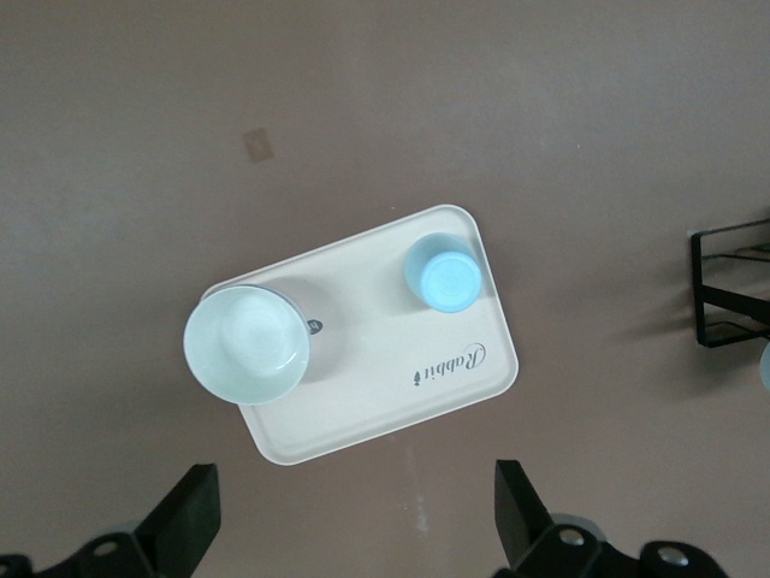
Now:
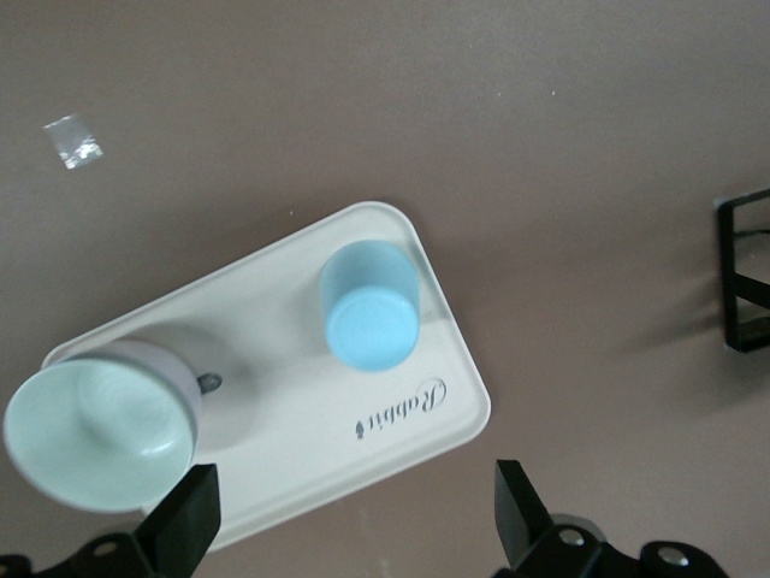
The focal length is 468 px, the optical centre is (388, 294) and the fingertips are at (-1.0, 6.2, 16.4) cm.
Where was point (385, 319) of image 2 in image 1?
[461, 274]
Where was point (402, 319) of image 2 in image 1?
[473, 275]
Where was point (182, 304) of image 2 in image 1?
[306, 264]
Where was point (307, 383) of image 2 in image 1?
[383, 336]
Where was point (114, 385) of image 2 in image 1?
[250, 318]
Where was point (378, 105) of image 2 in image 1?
[461, 141]
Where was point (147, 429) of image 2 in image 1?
[265, 353]
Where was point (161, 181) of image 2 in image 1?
[309, 177]
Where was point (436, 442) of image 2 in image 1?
[473, 395]
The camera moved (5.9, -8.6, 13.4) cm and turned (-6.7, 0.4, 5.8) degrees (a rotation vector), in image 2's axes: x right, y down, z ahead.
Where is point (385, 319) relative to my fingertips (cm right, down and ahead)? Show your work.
In image 1: (461, 274)
Lens distortion: small
With the camera's turn undone = (461, 274) rotated by (6.7, -0.4, -5.8) degrees = (453, 212)
Disparity in y = 212 - 319 = -107 px
Pixels from centre = 212 - 294 = -82 px
Depth = (focal length · move down - pixels from centre · move ahead) / disparity = (468 · (-8.6) - (-82) · 13.4) / (-107) = (-4024.8 - (-1098.8)) / (-107) = -2926 / (-107) = 27.3 cm
Right of the camera = (x - centre x) · depth / focal length = (385 - 388) · 27.3 / 468 = -0.2 cm
Down from the camera = (y - centre y) · depth / focal length = (319 - 294) · 27.3 / 468 = 1.5 cm
From the fingertips = (right, down, depth) - fingertips = (-0.2, 1.5, 27.3) - (-1.0, 6.2, 16.4) = (0.8, -4.7, 10.9) cm
Is that point where the fingertips would close? no
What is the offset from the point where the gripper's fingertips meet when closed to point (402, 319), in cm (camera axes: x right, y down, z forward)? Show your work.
In image 1: (473, 275)
Lens distortion: small
With the camera's turn undone = (473, 275) rotated by (6.7, -0.4, -5.8) degrees = (466, 211)
Disparity in y = 211 - 319 = -108 px
Pixels from centre = 211 - 294 = -83 px
Depth = (focal length · move down - pixels from centre · move ahead) / disparity = (468 · (-8.6) - (-83) · 13.4) / (-108) = (-4024.8 - (-1112.2)) / (-108) = -2912.6 / (-108) = 27.0 cm
Right of the camera = (x - centre x) · depth / focal length = (402 - 388) · 27.0 / 468 = 0.8 cm
Down from the camera = (y - centre y) · depth / focal length = (319 - 294) · 27.0 / 468 = 1.4 cm
From the fingertips = (right, down, depth) - fingertips = (0.8, 1.4, 27.0) - (-1.0, 6.2, 16.4) = (1.8, -4.8, 10.6) cm
Is that point where the fingertips would close? no
